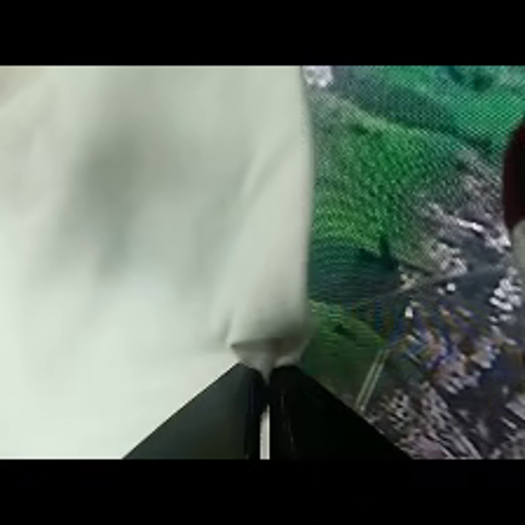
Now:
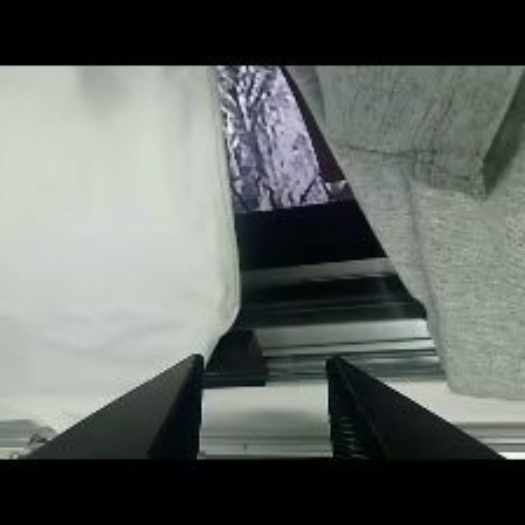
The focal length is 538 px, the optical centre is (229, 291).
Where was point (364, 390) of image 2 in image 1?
on the gripper
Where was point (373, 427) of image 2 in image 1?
on the gripper
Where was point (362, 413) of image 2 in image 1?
on the gripper
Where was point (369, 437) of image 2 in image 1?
on the gripper
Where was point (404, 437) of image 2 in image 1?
on the gripper
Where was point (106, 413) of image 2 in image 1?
on the gripper
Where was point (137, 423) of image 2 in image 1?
on the gripper
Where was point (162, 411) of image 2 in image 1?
on the gripper
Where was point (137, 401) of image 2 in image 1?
on the gripper
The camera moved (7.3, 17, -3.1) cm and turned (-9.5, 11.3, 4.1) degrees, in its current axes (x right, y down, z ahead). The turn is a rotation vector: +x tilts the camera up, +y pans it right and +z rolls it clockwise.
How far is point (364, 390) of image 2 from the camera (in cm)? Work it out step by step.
Same point in image 1: it moves with the camera, so can't triangulate
Estimated depth ≈ 13.7 cm
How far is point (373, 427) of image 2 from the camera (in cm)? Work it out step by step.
Same point in image 1: it moves with the camera, so can't triangulate
Estimated depth ≈ 12.3 cm
